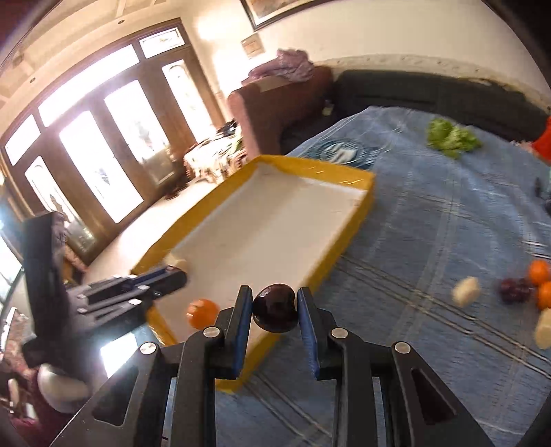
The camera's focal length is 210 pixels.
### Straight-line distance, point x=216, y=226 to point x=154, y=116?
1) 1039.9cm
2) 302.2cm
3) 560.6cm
2

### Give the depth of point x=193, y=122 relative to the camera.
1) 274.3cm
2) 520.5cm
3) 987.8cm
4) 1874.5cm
1

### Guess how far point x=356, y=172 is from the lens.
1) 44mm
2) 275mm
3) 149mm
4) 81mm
2

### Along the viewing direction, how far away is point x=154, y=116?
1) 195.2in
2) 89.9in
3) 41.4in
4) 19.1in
2

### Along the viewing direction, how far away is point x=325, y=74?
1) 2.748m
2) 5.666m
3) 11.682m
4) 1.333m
4

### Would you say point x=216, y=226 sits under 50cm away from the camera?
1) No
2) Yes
2

